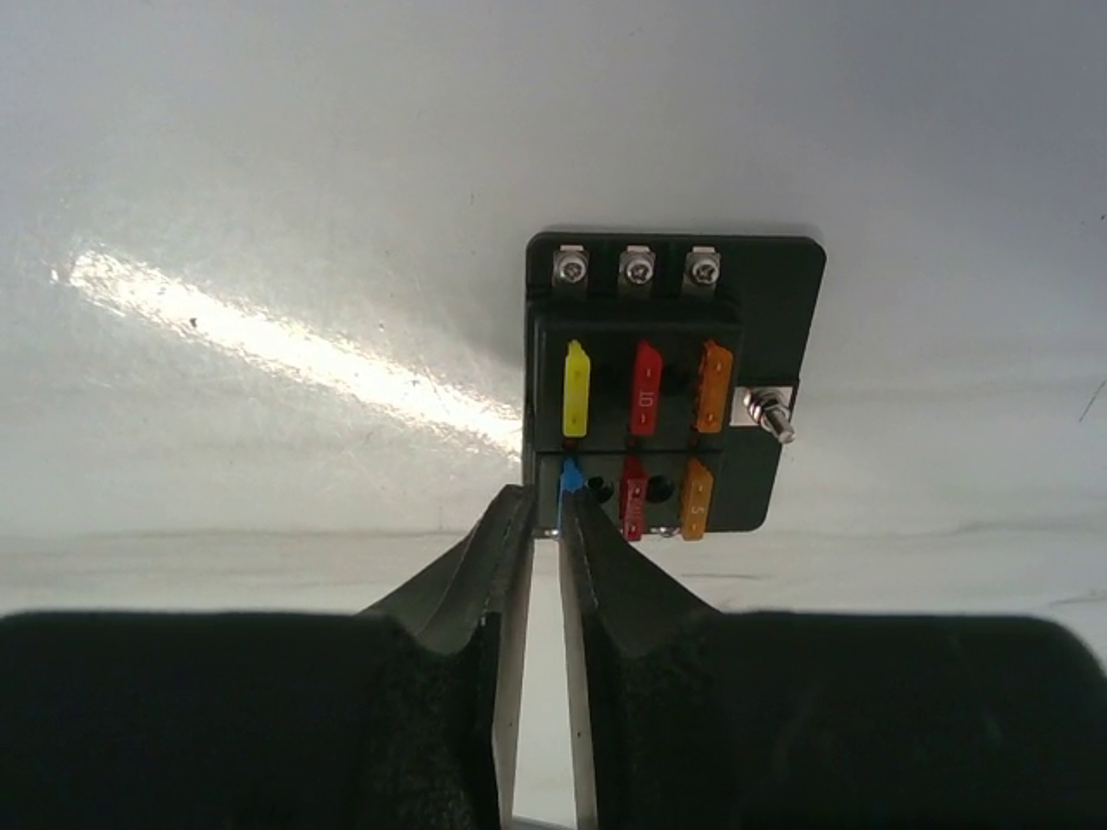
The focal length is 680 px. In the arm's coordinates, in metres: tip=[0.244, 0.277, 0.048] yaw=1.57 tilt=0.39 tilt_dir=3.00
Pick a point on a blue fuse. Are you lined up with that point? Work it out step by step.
Blue fuse: pixel (571, 474)
Where the gripper would land: (531, 473)
Error right in the image ~ 0.009 m
Error up in the image ~ 0.001 m
Image right, in the arm's axes = (cos(yaw), sin(yaw)) = (cos(1.57), sin(1.57)) = (0.001, 1.000)
Image up, in the arm's axes = (-sin(yaw), cos(yaw)) = (-1.000, 0.001)
Move = error right * image right + error up * image up = 0.009 * (0.001, 1.000) + 0.001 * (-1.000, 0.001) = (-0.001, 0.009) m
Goal = tip + move = (0.244, 0.277) + (-0.001, 0.009) = (0.243, 0.286) m
Distance to move = sqrt((-0.001)**2 + 0.009**2) = 0.009 m
Lined up (within 0.02 m)? 0.009 < 0.02, so yes
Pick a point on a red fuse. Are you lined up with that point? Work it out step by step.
Red fuse: pixel (647, 363)
Where the gripper would land: (531, 473)
Error right in the image ~ 0.026 m
Error up in the image ~ 0.028 m
Image right, in the arm's axes = (cos(yaw), sin(yaw)) = (cos(1.57), sin(1.57)) = (0.001, 1.000)
Image up, in the arm's axes = (-sin(yaw), cos(yaw)) = (-1.000, 0.001)
Move = error right * image right + error up * image up = 0.026 * (0.001, 1.000) + 0.028 * (-1.000, 0.001) = (-0.028, 0.026) m
Goal = tip + move = (0.244, 0.277) + (-0.028, 0.026) = (0.216, 0.303) m
Distance to move = sqrt((-0.028)**2 + 0.026**2) = 0.038 m
Lined up (within 0.02 m)? 0.038 >= 0.02, so no
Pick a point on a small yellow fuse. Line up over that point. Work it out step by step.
Small yellow fuse: pixel (578, 367)
Where the gripper would land: (531, 473)
Error right in the image ~ 0.011 m
Error up in the image ~ 0.028 m
Image right, in the arm's axes = (cos(yaw), sin(yaw)) = (cos(1.57), sin(1.57)) = (0.001, 1.000)
Image up, in the arm's axes = (-sin(yaw), cos(yaw)) = (-1.000, 0.001)
Move = error right * image right + error up * image up = 0.011 * (0.001, 1.000) + 0.028 * (-1.000, 0.001) = (-0.028, 0.011) m
Goal = tip + move = (0.244, 0.277) + (-0.028, 0.011) = (0.216, 0.288) m
Distance to move = sqrt((-0.028)**2 + 0.011**2) = 0.030 m
Lined up before the move (within 0.02 m)? 0.030 >= 0.02, so no
